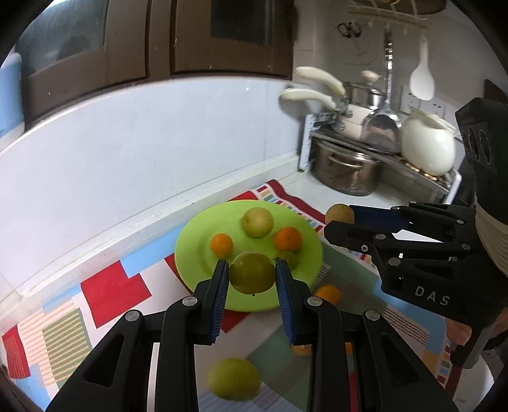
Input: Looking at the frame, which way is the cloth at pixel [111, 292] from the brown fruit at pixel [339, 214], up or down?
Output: down
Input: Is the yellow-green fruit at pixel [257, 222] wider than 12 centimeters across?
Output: no
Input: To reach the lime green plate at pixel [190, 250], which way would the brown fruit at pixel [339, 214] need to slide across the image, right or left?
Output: left
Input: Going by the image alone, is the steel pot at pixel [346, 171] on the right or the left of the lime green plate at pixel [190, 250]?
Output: right
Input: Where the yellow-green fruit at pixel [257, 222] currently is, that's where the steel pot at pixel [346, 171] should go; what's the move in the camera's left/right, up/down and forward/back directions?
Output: left: 21.3 centimeters; down: 11.3 centimeters; back: 11.7 centimeters
